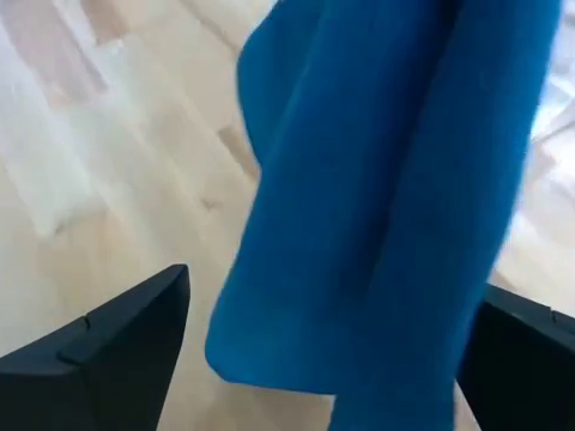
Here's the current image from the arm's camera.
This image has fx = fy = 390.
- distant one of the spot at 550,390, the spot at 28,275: the spot at 28,275
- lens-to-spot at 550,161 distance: 28.2 cm
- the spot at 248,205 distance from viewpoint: 25.1 cm
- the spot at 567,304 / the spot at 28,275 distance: 31.5 cm
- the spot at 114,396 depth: 6.4 cm
